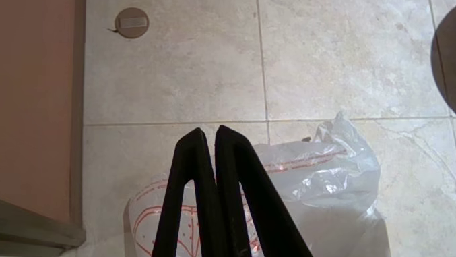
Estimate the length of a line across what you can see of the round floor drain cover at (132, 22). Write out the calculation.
Physical size ≈ 5.6 cm
Edge pixels: (115, 22), (148, 22)
Size in pixels = 148 − 115 = 33 px
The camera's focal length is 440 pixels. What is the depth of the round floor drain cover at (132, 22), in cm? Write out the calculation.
Depth = focal length × physical size / size in pixels = 440 × 5.6 / 33 = 74.7 cm
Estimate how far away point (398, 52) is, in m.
0.73
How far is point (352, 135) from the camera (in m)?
0.59
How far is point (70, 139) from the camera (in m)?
0.61
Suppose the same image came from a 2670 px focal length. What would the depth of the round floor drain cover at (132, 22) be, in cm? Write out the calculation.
Depth = focal length × physical size / size in pixels = 2670 × 5.6 / 33 = 453.1 cm
